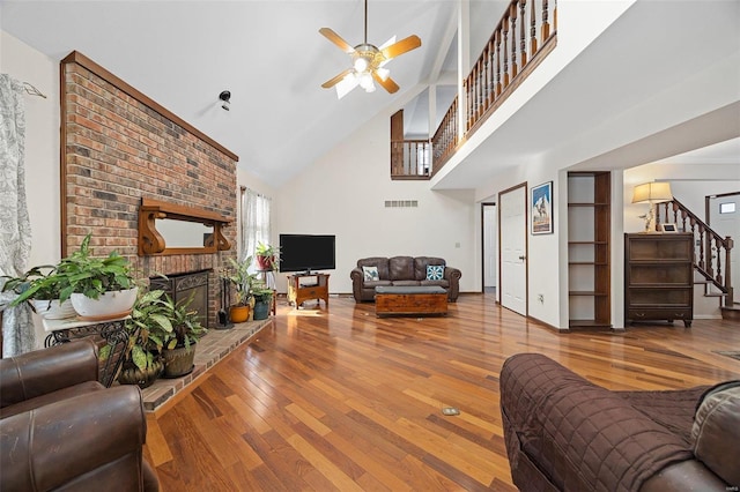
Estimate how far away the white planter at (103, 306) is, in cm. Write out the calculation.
Opposite edges: (70, 300), (138, 294)
True span ≈ 37.7 cm
Apparent span = √((138 − 70)² + (300 − 294)²) = 68 px
Focal length ≈ 300 px
Distance from the camera = focal length × true span / apparent span = 300 × 37.7 / 68 = 166.3 cm
